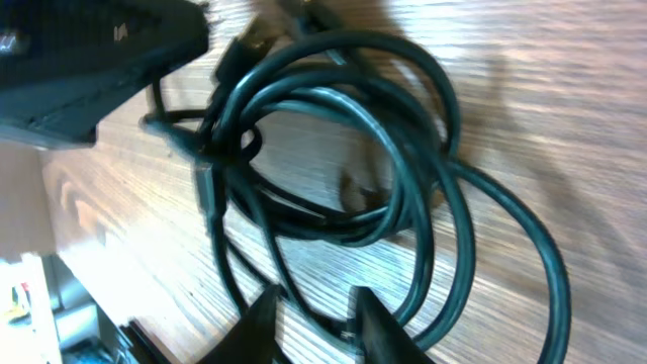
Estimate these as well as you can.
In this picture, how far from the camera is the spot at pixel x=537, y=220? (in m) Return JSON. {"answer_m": 0.118}
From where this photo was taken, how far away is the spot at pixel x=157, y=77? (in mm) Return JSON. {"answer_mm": 137}
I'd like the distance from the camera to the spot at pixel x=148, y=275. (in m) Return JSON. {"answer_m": 0.392}
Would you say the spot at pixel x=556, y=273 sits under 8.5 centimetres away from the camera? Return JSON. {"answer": false}
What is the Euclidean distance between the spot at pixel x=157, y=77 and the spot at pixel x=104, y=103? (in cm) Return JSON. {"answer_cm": 2.6}
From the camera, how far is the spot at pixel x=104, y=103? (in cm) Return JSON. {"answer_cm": 13.9}
